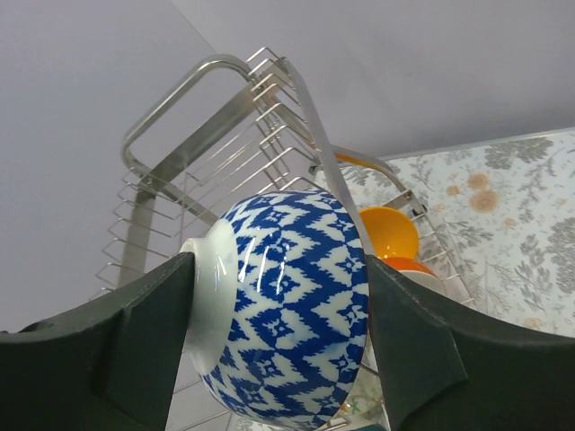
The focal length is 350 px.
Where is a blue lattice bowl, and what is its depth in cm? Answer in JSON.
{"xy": [278, 331], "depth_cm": 11.4}
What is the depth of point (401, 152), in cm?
73.0
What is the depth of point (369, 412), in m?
0.451
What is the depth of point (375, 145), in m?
0.738
